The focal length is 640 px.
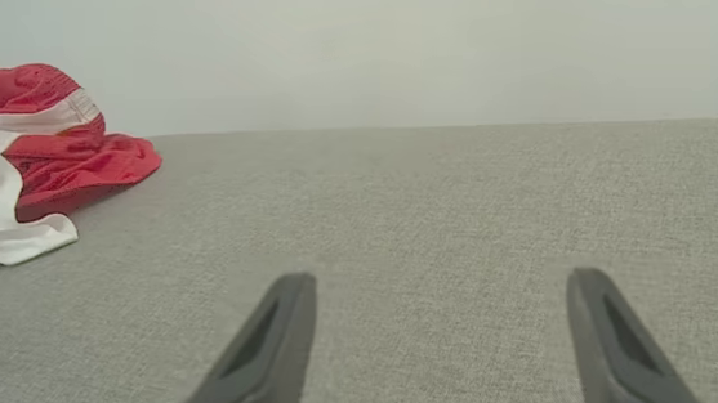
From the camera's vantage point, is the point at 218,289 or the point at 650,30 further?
the point at 650,30

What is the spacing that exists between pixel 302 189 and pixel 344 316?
0.14 meters

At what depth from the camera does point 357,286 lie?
0.28 meters

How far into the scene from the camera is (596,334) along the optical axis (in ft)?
0.28

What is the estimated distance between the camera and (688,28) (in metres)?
0.49

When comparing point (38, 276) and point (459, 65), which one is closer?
point (38, 276)

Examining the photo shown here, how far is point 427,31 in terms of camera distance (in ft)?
2.00

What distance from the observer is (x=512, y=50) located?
57.3cm

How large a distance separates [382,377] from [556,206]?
0.13 metres

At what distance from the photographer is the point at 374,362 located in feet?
0.78

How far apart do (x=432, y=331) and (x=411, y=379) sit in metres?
0.03

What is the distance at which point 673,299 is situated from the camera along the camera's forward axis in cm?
21.7

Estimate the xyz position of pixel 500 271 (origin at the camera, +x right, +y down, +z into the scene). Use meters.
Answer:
(0.062, 0.030, 0.263)

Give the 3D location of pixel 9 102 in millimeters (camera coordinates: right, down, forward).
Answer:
(-234, -65, 478)

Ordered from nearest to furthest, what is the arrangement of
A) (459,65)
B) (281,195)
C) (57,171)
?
(281,195), (57,171), (459,65)

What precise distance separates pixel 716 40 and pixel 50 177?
0.51 meters

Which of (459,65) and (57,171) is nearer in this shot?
(57,171)

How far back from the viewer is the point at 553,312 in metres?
0.23

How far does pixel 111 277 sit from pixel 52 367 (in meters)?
0.07

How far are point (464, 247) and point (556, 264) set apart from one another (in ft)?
0.15

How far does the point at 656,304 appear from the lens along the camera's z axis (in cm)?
21.7

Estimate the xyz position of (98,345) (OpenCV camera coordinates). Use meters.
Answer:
(-0.118, 0.067, 0.306)

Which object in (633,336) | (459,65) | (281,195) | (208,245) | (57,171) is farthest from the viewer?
(459,65)
